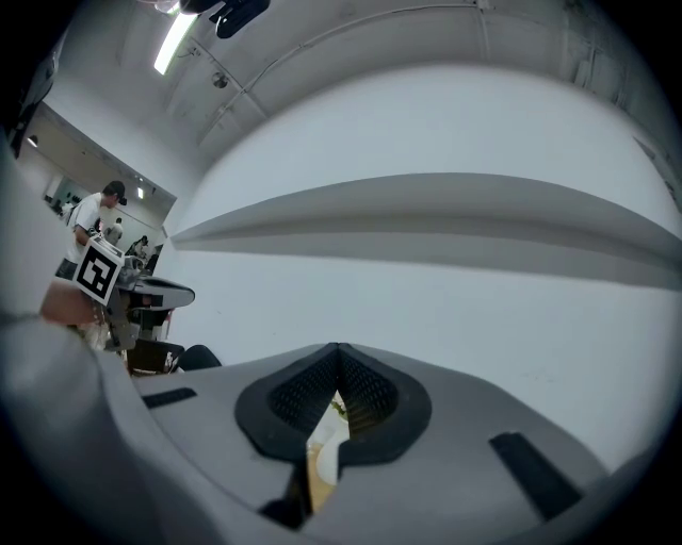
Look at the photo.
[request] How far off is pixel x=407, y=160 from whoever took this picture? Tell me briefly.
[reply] Roughly 33.8 cm.
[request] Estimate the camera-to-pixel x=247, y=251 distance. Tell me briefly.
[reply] Maybe 78.0 cm.
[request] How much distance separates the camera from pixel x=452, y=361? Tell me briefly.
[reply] Pixel x=452, y=361 sits about 29.8 cm away.
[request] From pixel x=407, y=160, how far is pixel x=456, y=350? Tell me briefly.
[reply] 47.5 cm or so.
